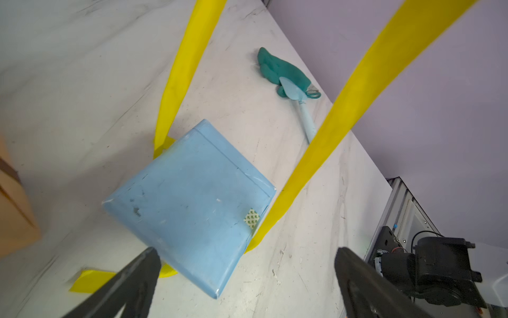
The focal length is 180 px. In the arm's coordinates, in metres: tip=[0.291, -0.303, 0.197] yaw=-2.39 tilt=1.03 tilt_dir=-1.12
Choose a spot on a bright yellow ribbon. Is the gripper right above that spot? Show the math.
Bright yellow ribbon: at (420, 20)
Where the gripper would land: (204, 258)
Error right in the picture ≈ 0.024 m
Error up in the picture ≈ 0.069 m
Picture right, in the arm's axes = (cos(yaw), sin(yaw)) = (cos(-2.39), sin(-2.39)) = (-0.731, -0.683)
Picture up, in the arm's axes = (-sin(yaw), cos(yaw)) = (0.683, -0.731)
Move = error right × picture right + error up × picture up = 0.024 × (-0.731, -0.683) + 0.069 × (0.683, -0.731) = (0.030, -0.067) m
New position = tip + move = (0.291, -0.303) + (0.030, -0.067) = (0.321, -0.370) m
Length of the move = √(0.030² + (-0.067)²) = 0.073 m
Lined up (within 0.02 m)? 0.073 ≥ 0.02, so no
